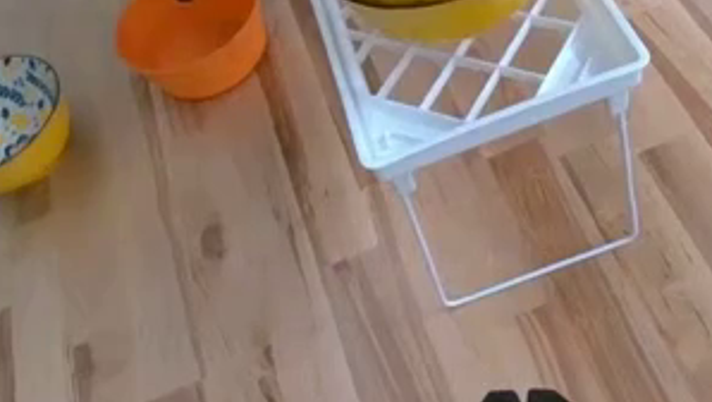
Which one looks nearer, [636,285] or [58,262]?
[636,285]

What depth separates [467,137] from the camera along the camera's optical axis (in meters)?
0.349

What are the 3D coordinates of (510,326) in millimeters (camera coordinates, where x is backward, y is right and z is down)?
(-452, 92, 75)

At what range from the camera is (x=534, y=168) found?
51.1 centimetres

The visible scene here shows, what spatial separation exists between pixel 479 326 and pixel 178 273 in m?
0.218

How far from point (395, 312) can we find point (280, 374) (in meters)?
0.081

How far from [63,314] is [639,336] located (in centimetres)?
39.0

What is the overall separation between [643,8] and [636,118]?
10.3 cm

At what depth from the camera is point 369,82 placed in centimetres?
41.0

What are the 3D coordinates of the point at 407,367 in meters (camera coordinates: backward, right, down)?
(-0.458, 0.031, 0.099)

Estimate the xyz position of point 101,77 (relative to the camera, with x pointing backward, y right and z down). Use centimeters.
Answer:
(-70.0, -21.0, -10.1)

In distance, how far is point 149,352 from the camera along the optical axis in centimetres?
52.3

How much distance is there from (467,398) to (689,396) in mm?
124

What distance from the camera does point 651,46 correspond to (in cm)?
53.9

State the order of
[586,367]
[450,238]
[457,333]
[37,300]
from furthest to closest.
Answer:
[37,300] > [450,238] > [457,333] > [586,367]

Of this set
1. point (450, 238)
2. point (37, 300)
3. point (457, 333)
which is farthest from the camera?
point (37, 300)

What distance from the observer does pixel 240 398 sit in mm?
482

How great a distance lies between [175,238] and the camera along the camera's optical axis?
0.573 meters

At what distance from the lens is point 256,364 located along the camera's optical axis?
49.2 cm

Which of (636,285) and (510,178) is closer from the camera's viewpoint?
(636,285)

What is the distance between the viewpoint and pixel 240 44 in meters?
0.610

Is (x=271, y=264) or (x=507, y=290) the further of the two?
(x=271, y=264)

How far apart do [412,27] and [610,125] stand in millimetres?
224
